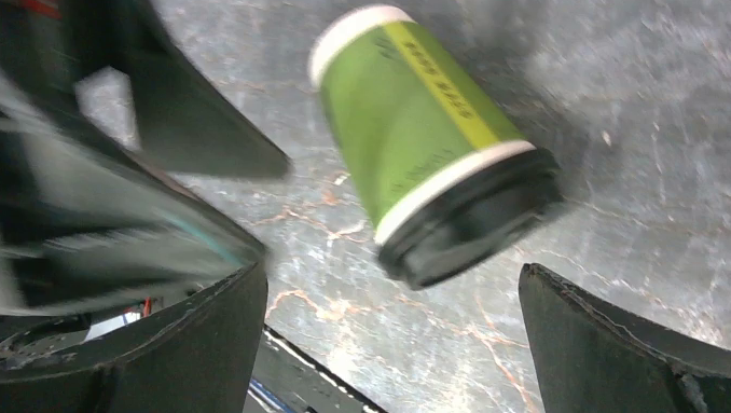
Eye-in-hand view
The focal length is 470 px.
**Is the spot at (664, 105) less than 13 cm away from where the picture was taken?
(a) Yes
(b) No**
(b) No

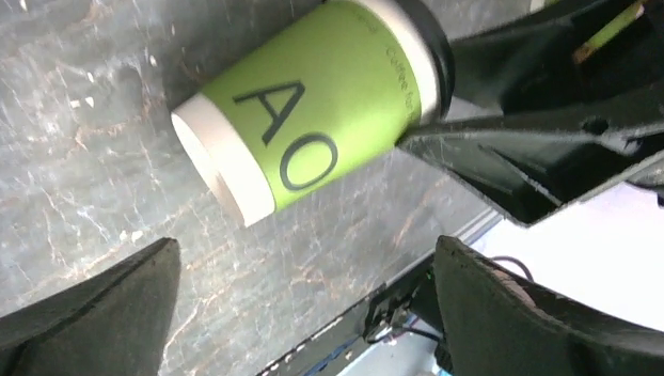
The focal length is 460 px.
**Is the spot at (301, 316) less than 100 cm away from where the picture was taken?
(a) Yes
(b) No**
(a) Yes

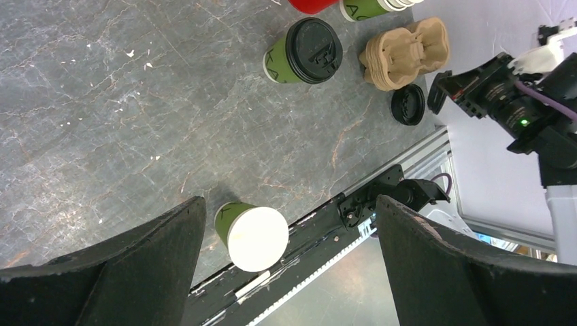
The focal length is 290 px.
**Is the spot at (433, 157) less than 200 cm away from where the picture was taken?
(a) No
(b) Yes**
(b) Yes

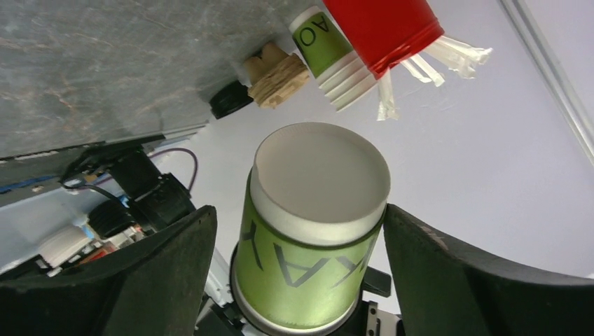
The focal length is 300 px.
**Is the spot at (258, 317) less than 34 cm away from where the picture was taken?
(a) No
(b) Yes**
(b) Yes

